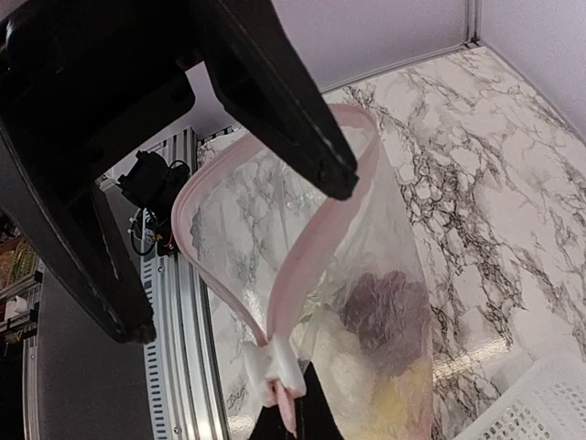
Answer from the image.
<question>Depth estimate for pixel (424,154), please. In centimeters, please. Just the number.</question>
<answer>47.2</answer>
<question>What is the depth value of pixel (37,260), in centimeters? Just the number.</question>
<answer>69.1</answer>
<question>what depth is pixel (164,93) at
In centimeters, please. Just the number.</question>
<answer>10.4</answer>
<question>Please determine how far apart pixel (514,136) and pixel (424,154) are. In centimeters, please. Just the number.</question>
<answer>17.5</answer>
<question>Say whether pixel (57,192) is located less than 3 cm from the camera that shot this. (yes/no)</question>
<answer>No</answer>
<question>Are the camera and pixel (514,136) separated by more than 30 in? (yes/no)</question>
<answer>No</answer>
